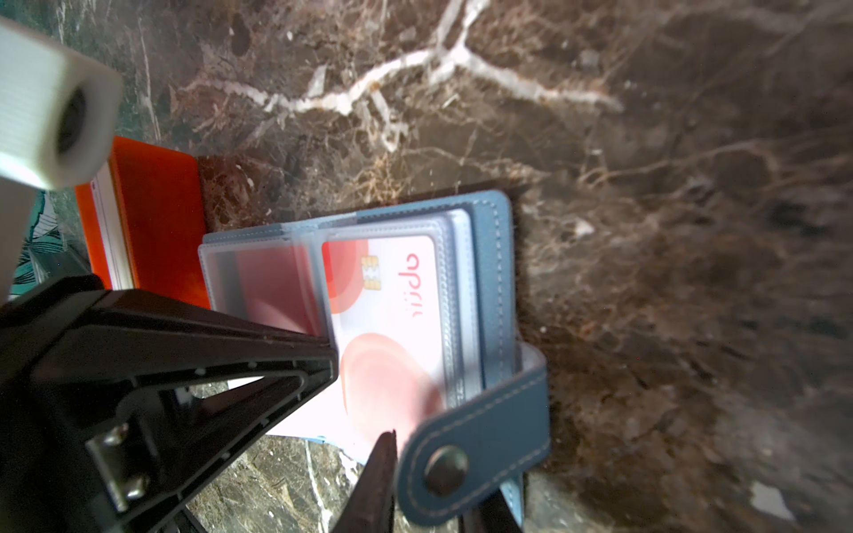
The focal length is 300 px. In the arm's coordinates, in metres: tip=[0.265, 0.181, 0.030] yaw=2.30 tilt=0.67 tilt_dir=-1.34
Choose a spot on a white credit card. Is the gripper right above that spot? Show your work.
White credit card: pixel (388, 323)
Going straight down, the gripper lands at: (449, 416)
Gap right in the image: about -0.018 m
Gap up in the image: about 0.032 m
Image right, in the arm's axes = (cos(yaw), sin(yaw)) = (cos(2.30), sin(2.30)) = (-0.666, 0.746)
Image up, in the arm's axes = (-sin(yaw), cos(yaw)) = (-0.746, -0.666)
Move = gap right * image right + gap up * image up = -0.018 * (-0.666, 0.746) + 0.032 * (-0.746, -0.666) = (-0.012, -0.035) m
New position = tip + move = (0.265, 0.181) + (-0.012, -0.035) = (0.253, 0.146) m
Length of the move = sqrt((-0.012)^2 + (-0.035)^2) = 0.037 m
Lined up (within 0.02 m)? 0.037 >= 0.02, so no
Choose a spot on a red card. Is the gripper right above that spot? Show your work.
Red card: pixel (272, 285)
Going straight down, the gripper lands at: (449, 416)
Gap right in the image: about -0.087 m
Gap up in the image: about 0.038 m
Image right, in the arm's axes = (cos(yaw), sin(yaw)) = (cos(2.30), sin(2.30)) = (-0.666, 0.746)
Image up, in the arm's axes = (-sin(yaw), cos(yaw)) = (-0.746, -0.666)
Move = gap right * image right + gap up * image up = -0.087 * (-0.666, 0.746) + 0.038 * (-0.746, -0.666) = (0.030, -0.090) m
New position = tip + move = (0.265, 0.181) + (0.030, -0.090) = (0.295, 0.091) m
Length of the move = sqrt(0.030^2 + (-0.090)^2) = 0.095 m
Lined up (within 0.02 m)? 0.095 >= 0.02, so no
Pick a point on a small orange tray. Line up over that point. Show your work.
Small orange tray: pixel (157, 216)
Going straight down, the gripper lands at: (449, 416)
Gap right in the image: about -0.172 m
Gap up in the image: about 0.069 m
Image right, in the arm's axes = (cos(yaw), sin(yaw)) = (cos(2.30), sin(2.30)) = (-0.666, 0.746)
Image up, in the arm's axes = (-sin(yaw), cos(yaw)) = (-0.746, -0.666)
Move = gap right * image right + gap up * image up = -0.172 * (-0.666, 0.746) + 0.069 * (-0.746, -0.666) = (0.063, -0.174) m
New position = tip + move = (0.265, 0.181) + (0.063, -0.174) = (0.328, 0.007) m
Length of the move = sqrt(0.063^2 + (-0.174)^2) = 0.185 m
Lined up before the move (within 0.02 m)? 0.185 >= 0.02, so no
